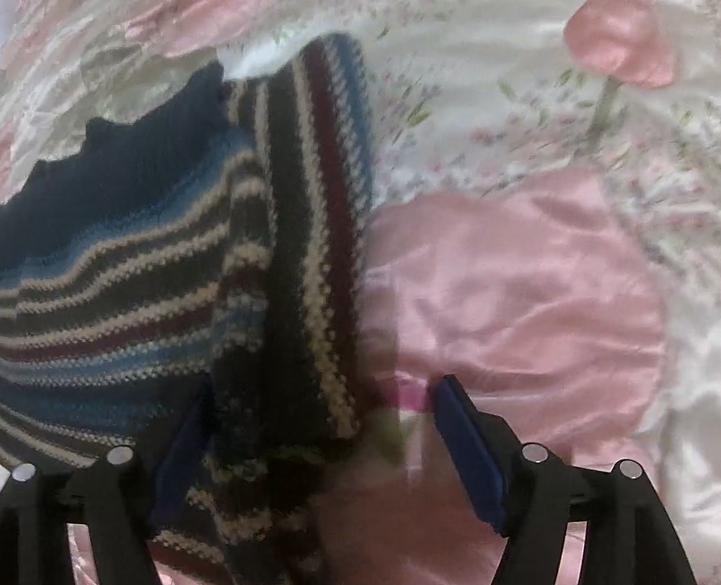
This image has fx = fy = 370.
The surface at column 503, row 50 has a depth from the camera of 128 millimeters.
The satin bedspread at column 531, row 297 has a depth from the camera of 108 millimeters.
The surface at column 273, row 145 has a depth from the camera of 137 millimeters.
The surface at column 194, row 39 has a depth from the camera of 214 millimeters.
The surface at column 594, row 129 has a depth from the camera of 108 millimeters.
